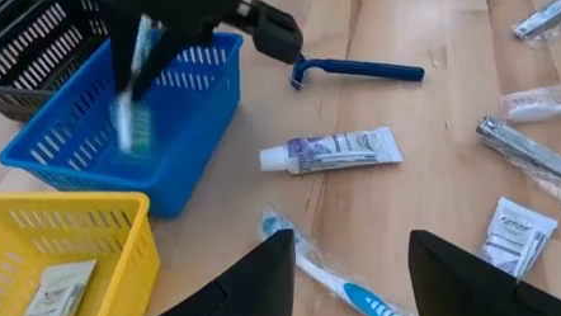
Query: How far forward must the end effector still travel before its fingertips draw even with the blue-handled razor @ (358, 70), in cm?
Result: around 27.2 centimetres
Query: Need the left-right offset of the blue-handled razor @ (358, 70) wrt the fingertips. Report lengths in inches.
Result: right: 1.0 inches
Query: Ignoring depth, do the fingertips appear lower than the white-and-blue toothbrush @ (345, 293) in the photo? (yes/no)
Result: no
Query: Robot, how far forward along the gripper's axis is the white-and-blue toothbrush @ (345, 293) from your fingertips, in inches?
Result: around 4.0 inches
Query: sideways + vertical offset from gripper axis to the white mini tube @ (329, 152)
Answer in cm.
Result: left: 0.2 centimetres; down: 2.6 centimetres
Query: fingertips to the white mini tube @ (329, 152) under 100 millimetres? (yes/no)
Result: no
